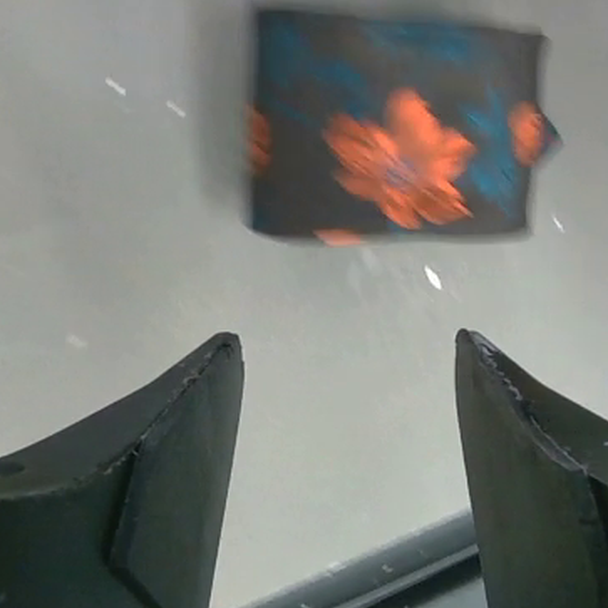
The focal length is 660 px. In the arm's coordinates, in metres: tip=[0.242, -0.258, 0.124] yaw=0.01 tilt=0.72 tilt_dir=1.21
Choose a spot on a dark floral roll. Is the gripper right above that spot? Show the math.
Dark floral roll: at (406, 128)
Spot straight below the gripper: (262, 256)
Offset right in the picture ≈ 0.035 m
Offset up in the picture ≈ 0.049 m
Picture right, in the arm's axes = (cos(yaw), sin(yaw)) = (cos(0.01), sin(0.01)) = (1.000, 0.010)
Picture up, in the arm's axes = (-sin(yaw), cos(yaw)) = (-0.010, 1.000)
Move = offset right * picture right + offset up * picture up = 0.035 * (1.000, 0.010) + 0.049 * (-0.010, 1.000) = (0.035, 0.049) m
New position = tip + move = (0.242, -0.258) + (0.035, 0.049) = (0.277, -0.209) m
Distance to move = sqrt(0.035^2 + 0.049^2) = 0.060 m
Lined up (within 0.02 m)? 0.060 >= 0.02, so no
